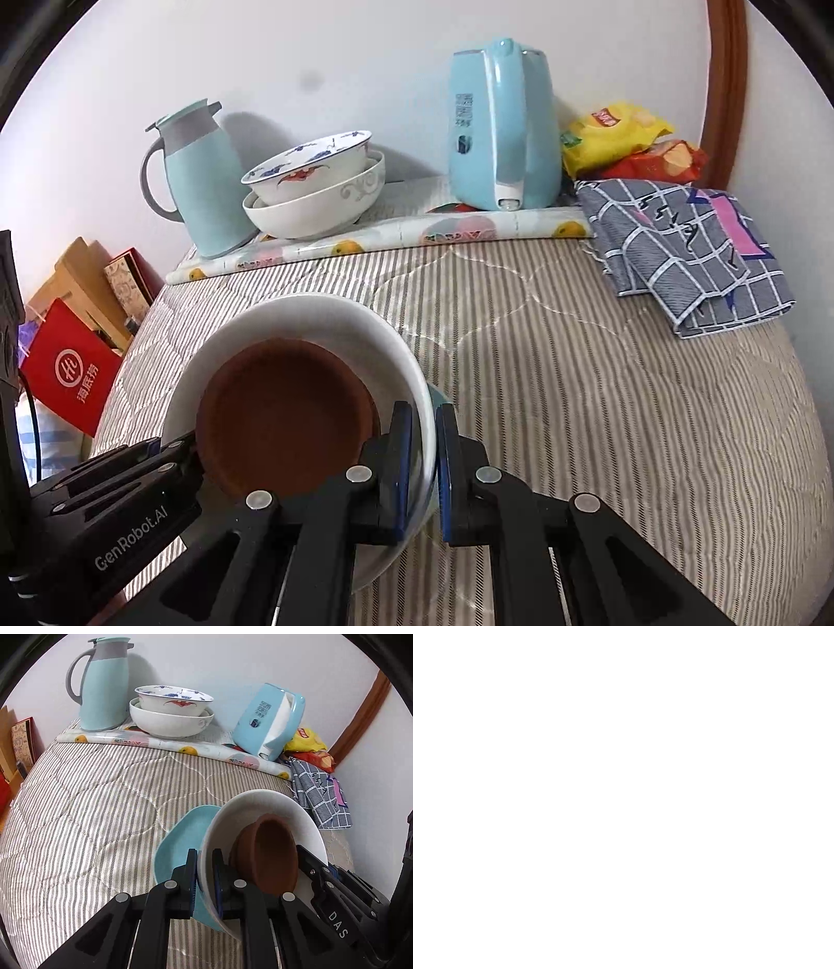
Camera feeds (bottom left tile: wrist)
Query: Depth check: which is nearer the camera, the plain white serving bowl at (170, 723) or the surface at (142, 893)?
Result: The surface at (142, 893) is in front.
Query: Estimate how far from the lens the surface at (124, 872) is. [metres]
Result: About 0.167 metres.
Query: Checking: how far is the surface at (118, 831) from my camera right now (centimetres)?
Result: About 19.2 centimetres.
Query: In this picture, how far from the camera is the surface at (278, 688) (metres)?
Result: It's about 0.244 metres away.
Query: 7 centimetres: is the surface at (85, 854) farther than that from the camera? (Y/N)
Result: Y
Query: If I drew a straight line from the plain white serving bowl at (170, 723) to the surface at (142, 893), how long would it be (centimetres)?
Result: Around 27.2 centimetres.
